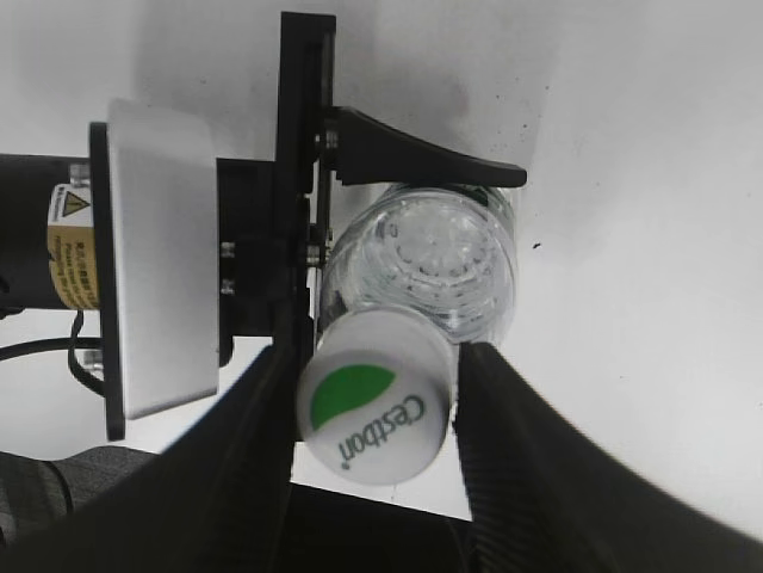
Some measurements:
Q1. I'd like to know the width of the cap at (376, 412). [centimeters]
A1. My estimate is 3.0 cm.

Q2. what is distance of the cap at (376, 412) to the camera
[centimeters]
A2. Approximately 11.3 cm.

